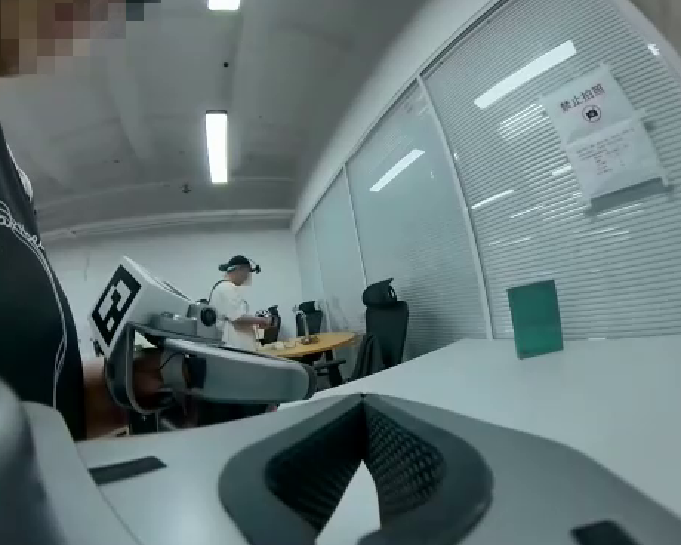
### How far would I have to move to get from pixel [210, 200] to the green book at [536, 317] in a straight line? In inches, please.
My estimate is 168.7 inches.

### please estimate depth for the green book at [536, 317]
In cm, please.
Roughly 58.2 centimeters.

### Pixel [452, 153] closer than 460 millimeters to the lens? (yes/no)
no

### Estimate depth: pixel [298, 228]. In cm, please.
About 387.7 centimeters from the camera.

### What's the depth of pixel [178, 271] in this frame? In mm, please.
Somewhere near 3446 millimeters.

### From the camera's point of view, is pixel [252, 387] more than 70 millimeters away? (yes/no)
yes

